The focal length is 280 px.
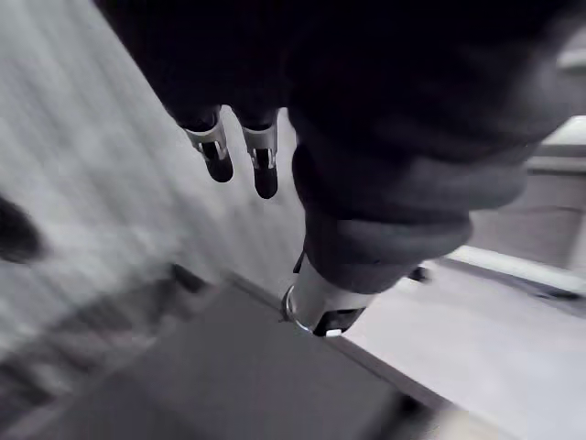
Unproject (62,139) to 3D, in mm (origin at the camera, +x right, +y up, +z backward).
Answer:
(-392, 149, -455)

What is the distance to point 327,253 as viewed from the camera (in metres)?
0.086

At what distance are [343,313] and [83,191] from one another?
21.56 inches

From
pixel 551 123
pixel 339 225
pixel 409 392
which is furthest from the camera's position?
pixel 409 392

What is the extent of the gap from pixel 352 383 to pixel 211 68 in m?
0.311

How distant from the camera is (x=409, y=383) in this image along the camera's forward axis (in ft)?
0.894

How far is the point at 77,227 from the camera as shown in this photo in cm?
48.7

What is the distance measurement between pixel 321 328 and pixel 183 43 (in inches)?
4.81

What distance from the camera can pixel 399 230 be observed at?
7.2cm

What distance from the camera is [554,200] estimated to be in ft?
3.476

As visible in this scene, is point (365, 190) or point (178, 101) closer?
point (365, 190)

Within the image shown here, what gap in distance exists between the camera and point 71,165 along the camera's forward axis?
466 mm

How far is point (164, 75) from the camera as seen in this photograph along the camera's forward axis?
0.079 m

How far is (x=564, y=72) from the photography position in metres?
0.046

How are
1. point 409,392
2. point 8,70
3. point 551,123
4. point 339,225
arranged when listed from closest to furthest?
point 551,123, point 339,225, point 409,392, point 8,70

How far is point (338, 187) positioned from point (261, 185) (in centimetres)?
14.3

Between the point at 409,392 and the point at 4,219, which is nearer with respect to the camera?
the point at 409,392

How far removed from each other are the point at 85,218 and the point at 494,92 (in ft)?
1.988

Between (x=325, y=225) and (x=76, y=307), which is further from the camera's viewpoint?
(x=76, y=307)

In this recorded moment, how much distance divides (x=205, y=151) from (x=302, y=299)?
0.357 ft

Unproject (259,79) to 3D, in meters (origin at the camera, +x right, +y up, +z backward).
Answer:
(-0.011, 0.041, -0.075)

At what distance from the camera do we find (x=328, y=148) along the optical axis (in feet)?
0.210

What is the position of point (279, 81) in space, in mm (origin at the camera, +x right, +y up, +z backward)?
(-5, 38, -71)
